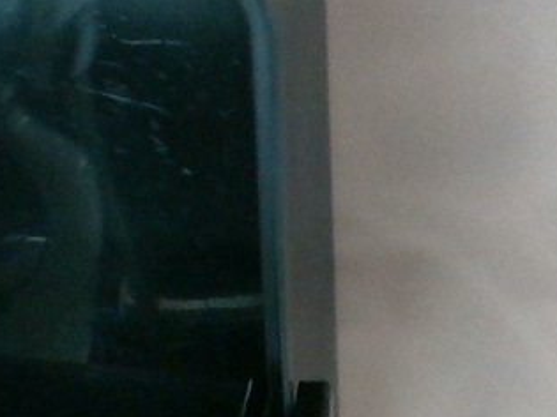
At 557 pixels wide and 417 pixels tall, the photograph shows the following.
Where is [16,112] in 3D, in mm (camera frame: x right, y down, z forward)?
(-93, -35, 250)

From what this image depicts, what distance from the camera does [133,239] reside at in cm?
26.3

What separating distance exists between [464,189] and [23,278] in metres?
0.17

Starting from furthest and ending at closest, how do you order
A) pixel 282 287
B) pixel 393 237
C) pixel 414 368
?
pixel 414 368, pixel 393 237, pixel 282 287

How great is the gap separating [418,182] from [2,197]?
0.16m

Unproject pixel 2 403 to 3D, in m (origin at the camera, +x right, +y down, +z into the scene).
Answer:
(-0.112, 0.080, 0.294)

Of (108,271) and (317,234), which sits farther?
(108,271)

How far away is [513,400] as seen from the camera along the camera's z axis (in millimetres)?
249

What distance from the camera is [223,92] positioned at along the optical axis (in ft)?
0.75

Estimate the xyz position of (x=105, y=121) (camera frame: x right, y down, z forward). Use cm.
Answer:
(-6.0, -3.1, 24.4)

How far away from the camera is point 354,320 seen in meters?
0.25

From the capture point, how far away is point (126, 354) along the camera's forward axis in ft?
0.92

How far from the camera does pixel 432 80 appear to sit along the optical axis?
0.21 m

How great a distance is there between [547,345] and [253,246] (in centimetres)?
11.0

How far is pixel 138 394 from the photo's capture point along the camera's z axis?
280mm

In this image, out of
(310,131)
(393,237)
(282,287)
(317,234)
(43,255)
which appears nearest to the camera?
(282,287)

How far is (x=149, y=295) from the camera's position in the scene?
27.0 cm

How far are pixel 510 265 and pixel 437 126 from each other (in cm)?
5.5

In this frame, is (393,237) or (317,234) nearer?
(317,234)

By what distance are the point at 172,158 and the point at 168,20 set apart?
0.05m

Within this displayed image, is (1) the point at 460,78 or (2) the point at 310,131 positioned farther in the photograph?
(1) the point at 460,78

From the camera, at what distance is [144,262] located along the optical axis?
0.870 feet

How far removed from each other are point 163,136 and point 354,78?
0.07 meters
